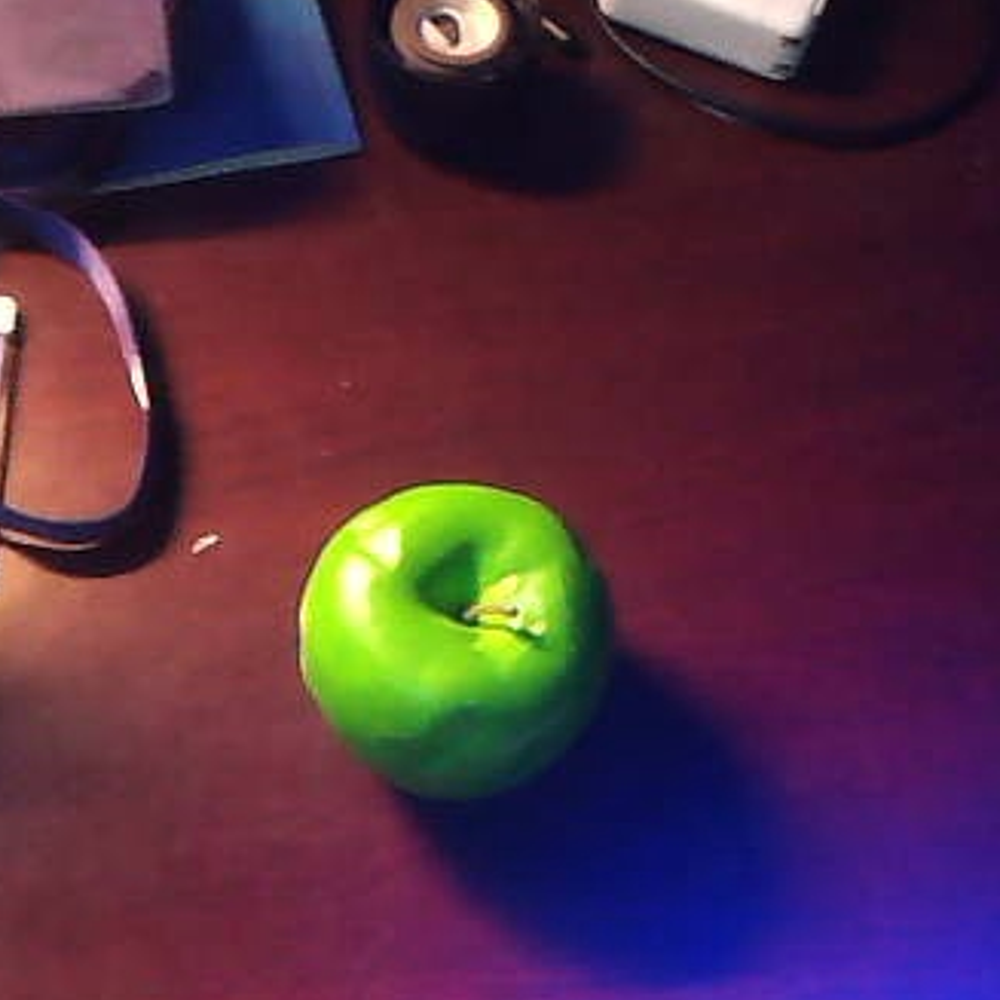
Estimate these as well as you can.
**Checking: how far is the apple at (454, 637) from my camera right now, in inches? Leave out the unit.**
13.1

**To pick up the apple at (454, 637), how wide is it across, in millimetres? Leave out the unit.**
77

